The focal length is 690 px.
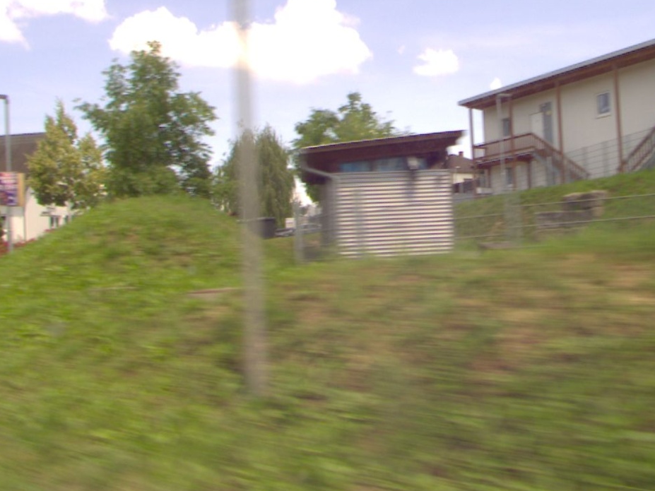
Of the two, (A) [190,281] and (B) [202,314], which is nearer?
(B) [202,314]

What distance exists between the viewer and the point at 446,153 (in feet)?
42.8

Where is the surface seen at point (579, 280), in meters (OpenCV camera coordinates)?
(1.53, 0.21, 4.07)

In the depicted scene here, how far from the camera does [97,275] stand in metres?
8.30

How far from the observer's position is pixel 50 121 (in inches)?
1607

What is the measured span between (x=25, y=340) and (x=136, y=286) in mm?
1110

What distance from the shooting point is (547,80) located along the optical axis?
3589 centimetres

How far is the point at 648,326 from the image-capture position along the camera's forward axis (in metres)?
3.52

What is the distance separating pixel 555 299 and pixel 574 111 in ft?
115

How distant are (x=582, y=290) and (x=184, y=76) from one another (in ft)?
79.2

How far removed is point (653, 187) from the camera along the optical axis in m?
18.4

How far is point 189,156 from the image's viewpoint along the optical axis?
2847cm

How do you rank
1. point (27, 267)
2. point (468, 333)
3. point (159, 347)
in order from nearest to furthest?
point (468, 333) < point (159, 347) < point (27, 267)

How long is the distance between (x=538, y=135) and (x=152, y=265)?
33.6 metres

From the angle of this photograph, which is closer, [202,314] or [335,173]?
[202,314]

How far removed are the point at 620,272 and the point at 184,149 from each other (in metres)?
24.5

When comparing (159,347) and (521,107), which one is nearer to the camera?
(159,347)

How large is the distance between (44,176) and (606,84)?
30.5 metres

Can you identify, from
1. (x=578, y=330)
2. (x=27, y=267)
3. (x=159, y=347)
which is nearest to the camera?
(x=578, y=330)

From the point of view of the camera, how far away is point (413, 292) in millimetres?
4814

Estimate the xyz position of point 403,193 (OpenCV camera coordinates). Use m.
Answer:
(1.46, -0.93, 12.99)

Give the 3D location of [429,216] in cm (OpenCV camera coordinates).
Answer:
(194, -53, 1298)

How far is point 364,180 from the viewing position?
42.6 ft
